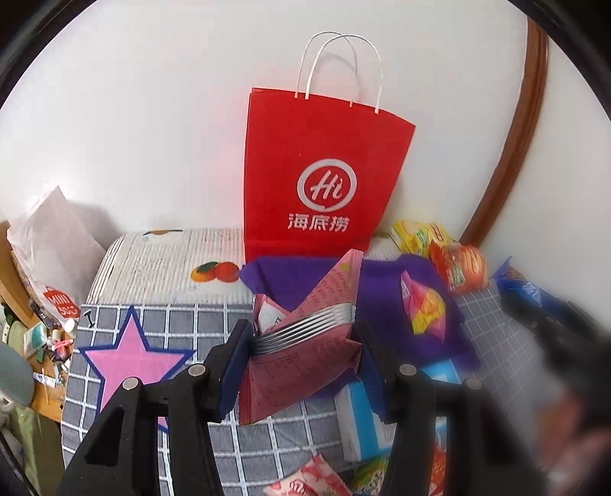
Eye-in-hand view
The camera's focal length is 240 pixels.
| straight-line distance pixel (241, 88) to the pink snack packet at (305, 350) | 371 millimeters |
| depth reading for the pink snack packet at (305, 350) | 95 millimeters |
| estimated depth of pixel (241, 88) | 278 millimeters |
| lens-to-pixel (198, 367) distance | 76 millimeters |
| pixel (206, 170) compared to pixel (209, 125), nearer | pixel (209, 125) |
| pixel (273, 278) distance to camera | 353 millimeters |
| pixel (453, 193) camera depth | 515 millimeters |
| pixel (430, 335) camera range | 334 millimeters |
